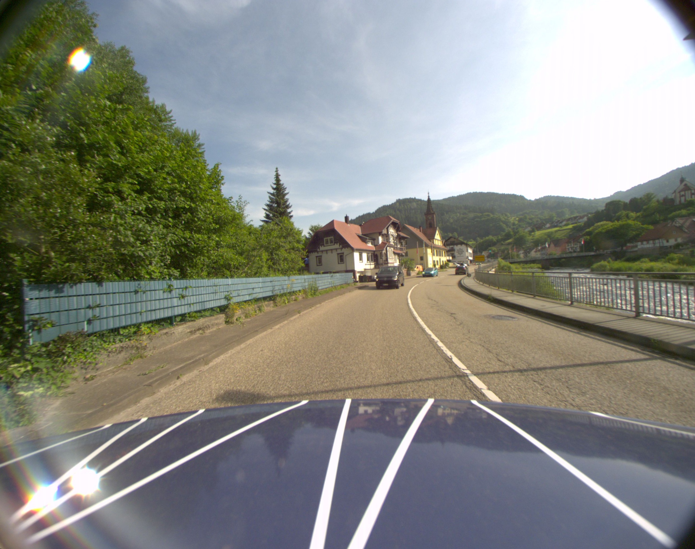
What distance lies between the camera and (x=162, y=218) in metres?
6.18

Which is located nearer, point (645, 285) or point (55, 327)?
point (55, 327)

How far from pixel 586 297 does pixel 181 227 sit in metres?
12.7

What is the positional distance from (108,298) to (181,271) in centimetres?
349

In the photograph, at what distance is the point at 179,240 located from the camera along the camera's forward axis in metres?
5.92

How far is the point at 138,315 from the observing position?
461cm

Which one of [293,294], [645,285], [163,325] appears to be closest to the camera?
[163,325]

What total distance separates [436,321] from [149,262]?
7.71 m

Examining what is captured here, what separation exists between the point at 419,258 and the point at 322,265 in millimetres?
38349

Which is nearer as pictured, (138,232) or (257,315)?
(138,232)

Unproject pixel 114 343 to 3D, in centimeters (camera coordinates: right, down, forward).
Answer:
(-406, 115, 424)

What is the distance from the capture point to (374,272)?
118 ft

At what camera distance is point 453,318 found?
8.62m

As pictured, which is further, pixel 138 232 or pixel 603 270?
pixel 603 270

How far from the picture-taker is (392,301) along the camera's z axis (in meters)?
12.9

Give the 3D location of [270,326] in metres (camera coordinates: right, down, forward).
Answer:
(-2.34, 1.49, 7.30)

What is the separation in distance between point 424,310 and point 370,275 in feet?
72.4

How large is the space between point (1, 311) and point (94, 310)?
0.89 m

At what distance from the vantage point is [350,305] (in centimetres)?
1192

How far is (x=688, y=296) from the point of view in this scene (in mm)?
5580

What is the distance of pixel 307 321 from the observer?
8547mm

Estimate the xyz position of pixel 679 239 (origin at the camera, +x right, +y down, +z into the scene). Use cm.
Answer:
(10319, -1186, 7623)

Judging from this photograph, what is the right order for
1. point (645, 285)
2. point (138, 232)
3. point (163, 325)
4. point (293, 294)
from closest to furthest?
1. point (138, 232)
2. point (163, 325)
3. point (645, 285)
4. point (293, 294)
